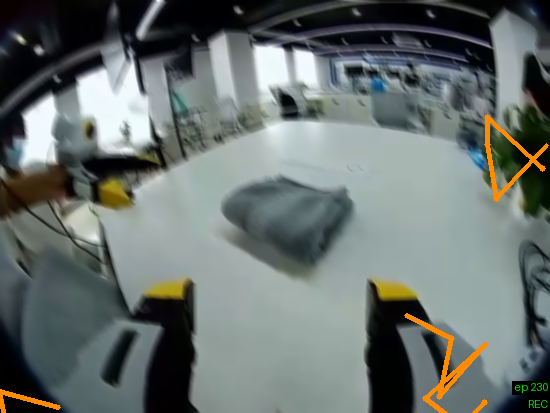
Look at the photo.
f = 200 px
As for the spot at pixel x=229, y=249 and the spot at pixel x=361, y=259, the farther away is the spot at pixel x=229, y=249.
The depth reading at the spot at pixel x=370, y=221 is 33 cm.
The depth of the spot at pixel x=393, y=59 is 433 cm.
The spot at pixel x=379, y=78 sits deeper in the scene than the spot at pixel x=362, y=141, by 358 cm.
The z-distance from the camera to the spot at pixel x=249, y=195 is 36 cm.
